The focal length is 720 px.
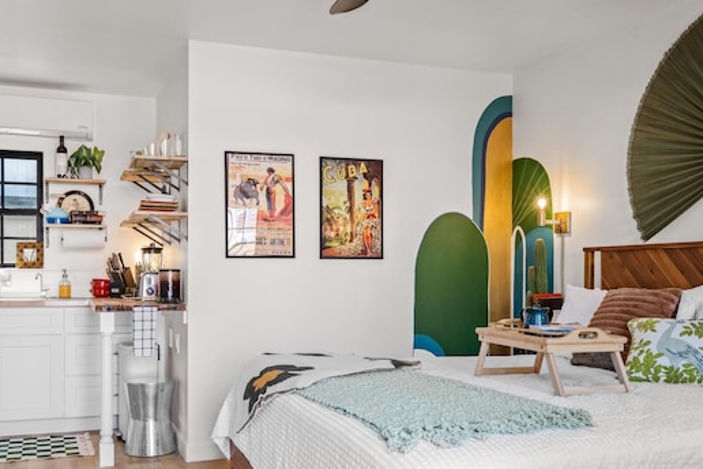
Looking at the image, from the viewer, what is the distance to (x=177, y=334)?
189 inches

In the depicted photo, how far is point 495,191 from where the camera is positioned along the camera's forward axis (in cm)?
534

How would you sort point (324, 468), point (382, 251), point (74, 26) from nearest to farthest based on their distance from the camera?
point (324, 468) < point (74, 26) < point (382, 251)

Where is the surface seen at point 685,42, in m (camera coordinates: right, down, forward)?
(1.79, -1.03, 3.93)

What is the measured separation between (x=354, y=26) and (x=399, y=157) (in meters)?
1.09

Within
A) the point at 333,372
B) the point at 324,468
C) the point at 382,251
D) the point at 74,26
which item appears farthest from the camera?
the point at 382,251

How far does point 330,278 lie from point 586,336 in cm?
219

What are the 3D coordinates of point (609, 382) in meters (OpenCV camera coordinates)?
(1.07, 0.61, 3.00)

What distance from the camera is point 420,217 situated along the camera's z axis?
16.7 feet

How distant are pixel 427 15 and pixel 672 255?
6.11 feet

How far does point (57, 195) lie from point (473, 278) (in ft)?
11.1

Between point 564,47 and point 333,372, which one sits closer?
point 333,372

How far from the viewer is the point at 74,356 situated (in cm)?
524

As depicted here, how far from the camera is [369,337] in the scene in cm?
491

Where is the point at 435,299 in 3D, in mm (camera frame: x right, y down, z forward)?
(594, 460, 5130)

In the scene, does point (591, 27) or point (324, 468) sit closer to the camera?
point (324, 468)

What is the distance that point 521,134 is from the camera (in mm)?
5283

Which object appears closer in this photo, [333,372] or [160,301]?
[333,372]

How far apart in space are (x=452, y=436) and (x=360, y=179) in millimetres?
3048

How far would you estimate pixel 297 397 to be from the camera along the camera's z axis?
2.84 m

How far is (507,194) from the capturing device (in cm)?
538

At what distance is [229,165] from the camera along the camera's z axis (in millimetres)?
4557

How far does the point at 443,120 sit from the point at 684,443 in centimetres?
333
